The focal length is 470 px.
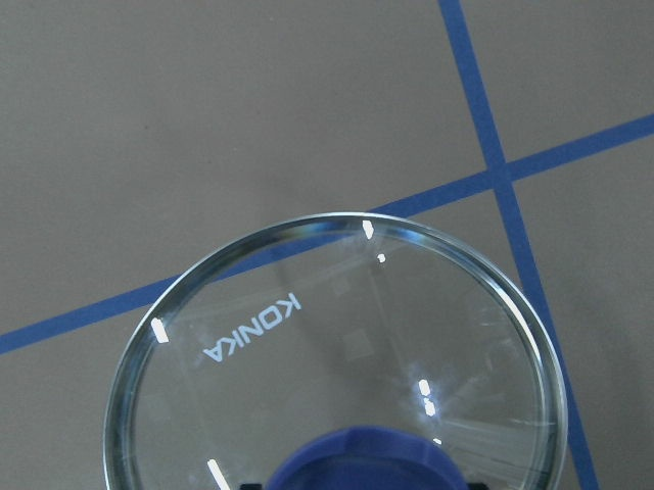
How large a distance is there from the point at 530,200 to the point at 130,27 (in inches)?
8.74

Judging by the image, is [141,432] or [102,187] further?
[102,187]

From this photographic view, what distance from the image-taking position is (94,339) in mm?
258

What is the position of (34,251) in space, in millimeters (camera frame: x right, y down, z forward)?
(-155, 2, 251)

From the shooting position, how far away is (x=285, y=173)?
245mm

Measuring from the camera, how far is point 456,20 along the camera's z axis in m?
0.24

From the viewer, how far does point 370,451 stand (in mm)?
150

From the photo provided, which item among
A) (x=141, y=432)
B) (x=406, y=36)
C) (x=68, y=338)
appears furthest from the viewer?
(x=68, y=338)

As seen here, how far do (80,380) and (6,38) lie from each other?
0.597 ft

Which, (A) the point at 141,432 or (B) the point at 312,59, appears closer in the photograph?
(A) the point at 141,432

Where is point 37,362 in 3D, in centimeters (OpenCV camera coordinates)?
(-15.9, 6.4, 26.0)

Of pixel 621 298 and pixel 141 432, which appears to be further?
pixel 621 298

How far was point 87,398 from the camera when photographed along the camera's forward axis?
0.26 meters

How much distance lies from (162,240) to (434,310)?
0.472 ft

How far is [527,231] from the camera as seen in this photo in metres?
0.25

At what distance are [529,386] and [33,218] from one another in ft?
0.85

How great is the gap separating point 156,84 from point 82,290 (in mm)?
116

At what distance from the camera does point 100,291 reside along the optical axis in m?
0.25

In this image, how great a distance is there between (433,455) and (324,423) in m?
0.09

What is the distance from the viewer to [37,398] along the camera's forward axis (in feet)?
0.86

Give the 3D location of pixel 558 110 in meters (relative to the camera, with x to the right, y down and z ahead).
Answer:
(0.118, -0.070, 0.242)

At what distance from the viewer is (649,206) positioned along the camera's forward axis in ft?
0.81

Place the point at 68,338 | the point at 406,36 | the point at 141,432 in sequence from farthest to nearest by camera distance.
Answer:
the point at 68,338 > the point at 406,36 > the point at 141,432
